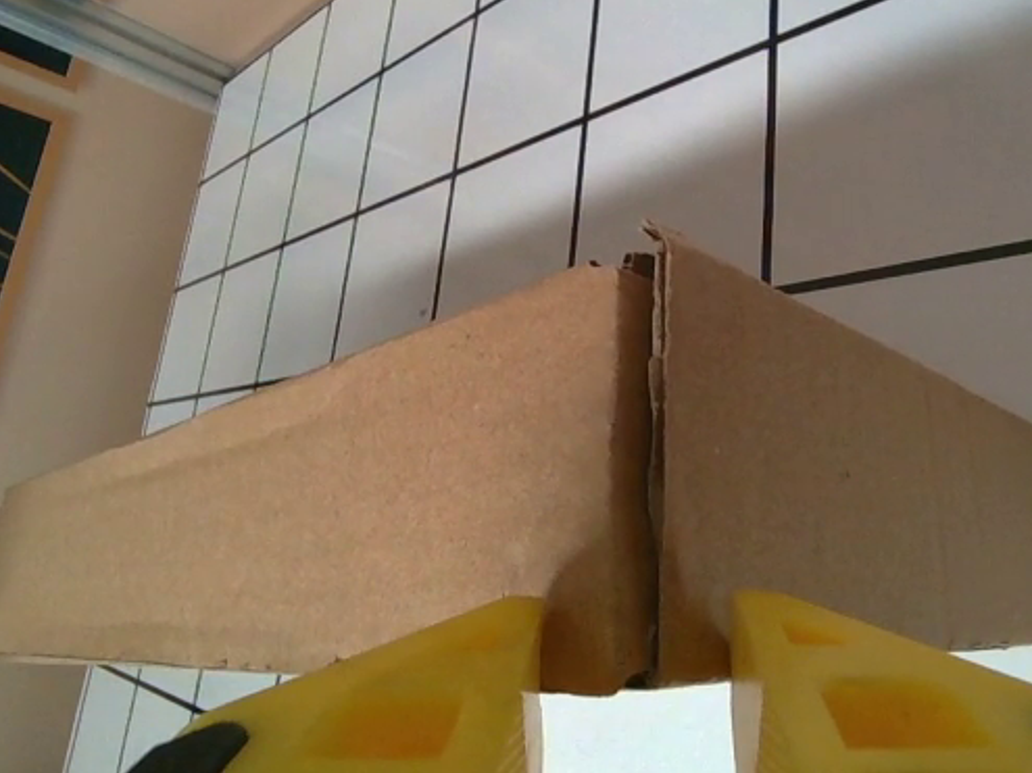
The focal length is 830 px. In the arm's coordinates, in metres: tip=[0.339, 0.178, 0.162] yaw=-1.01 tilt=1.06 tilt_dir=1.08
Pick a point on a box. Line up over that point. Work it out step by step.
Box: at (632, 442)
Spot straight below the gripper: (643, 639)
Error right in the image ≈ 0.005 m
Error up in the image ≈ 0.022 m
Image right, in the arm's axes = (cos(yaw), sin(yaw)) = (cos(-1.01), sin(-1.01)) = (0.532, -0.847)
Image up, in the arm's axes = (-sin(yaw), cos(yaw)) = (0.847, 0.532)
Move = error right × image right + error up × image up = 0.005 × (0.532, -0.847) + 0.022 × (0.847, 0.532) = (0.021, 0.007) m
Target = tip + move = (0.339, 0.178) + (0.021, 0.007) = (0.360, 0.185) m
Length of the move = √(0.021² + 0.007²) = 0.022 m
Lined up already (within 0.02 m)? 0.022 ≥ 0.02, so no
